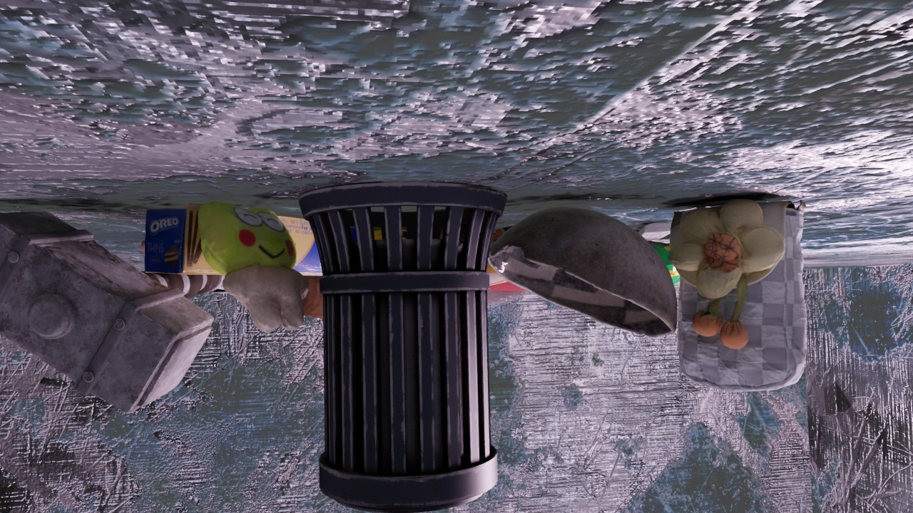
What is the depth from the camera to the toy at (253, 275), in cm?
51.5
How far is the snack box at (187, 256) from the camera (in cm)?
60.6
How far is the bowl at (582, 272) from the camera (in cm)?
59.3
